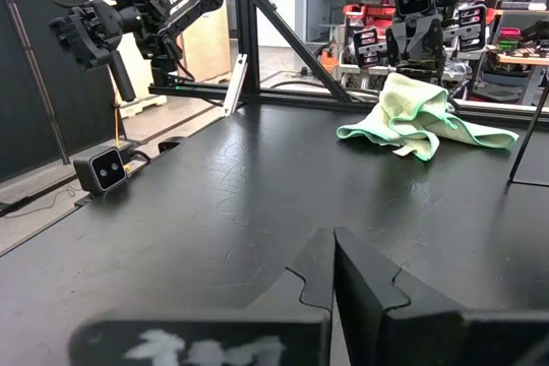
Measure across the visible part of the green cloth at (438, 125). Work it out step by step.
True size ≈ 22.6 cm
Edge pixels: (374, 107), (509, 145)
Apparent size = √((509 − 374)² + (145 − 107)²) = 140 px
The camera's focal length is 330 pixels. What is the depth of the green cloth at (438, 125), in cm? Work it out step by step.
Depth = focal length × true size / apparent size = 330 × 22.6 / 140 = 53.3 cm
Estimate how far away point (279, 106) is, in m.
0.733
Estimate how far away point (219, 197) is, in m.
0.396
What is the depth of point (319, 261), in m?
0.077
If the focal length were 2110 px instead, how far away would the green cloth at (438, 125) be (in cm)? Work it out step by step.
Depth = focal length × true size / apparent size = 2110 × 22.6 / 140 = 340.6 cm
